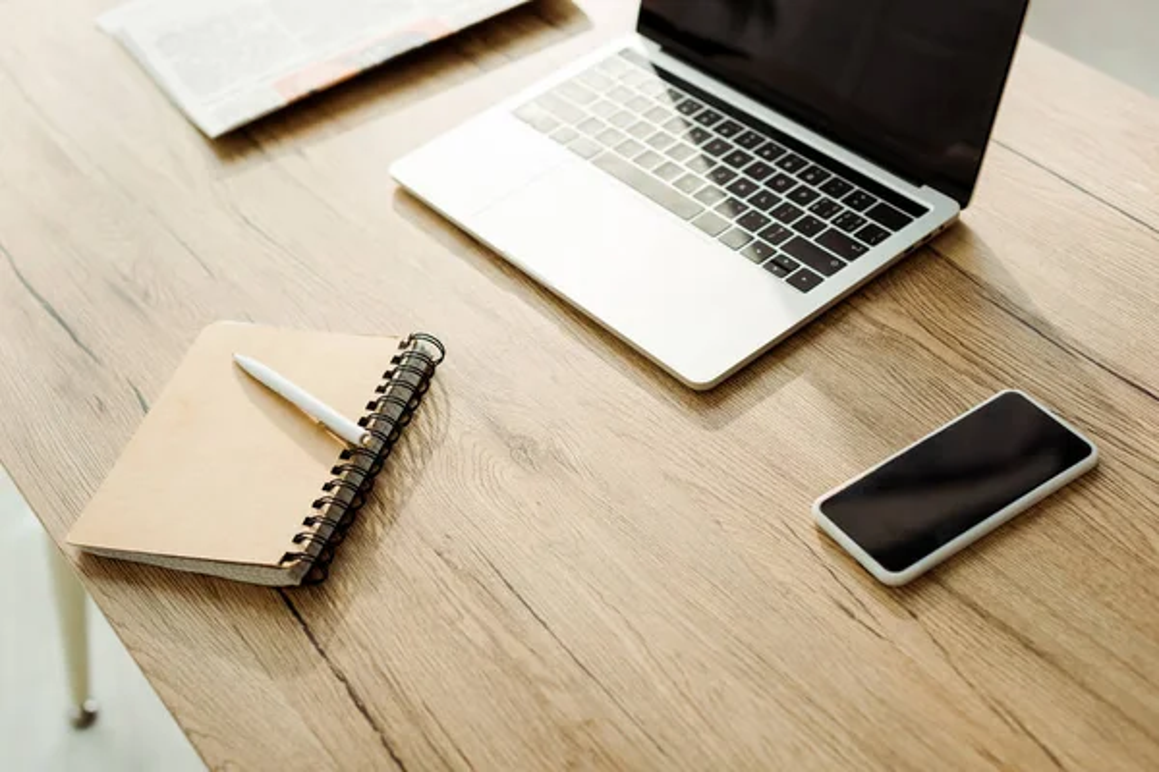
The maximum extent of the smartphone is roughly 15 centimeters.
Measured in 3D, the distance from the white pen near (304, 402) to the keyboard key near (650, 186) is 29 centimeters.
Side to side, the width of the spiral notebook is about 15 centimeters.
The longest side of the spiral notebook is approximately 23 centimeters.
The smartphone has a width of 7 centimeters.
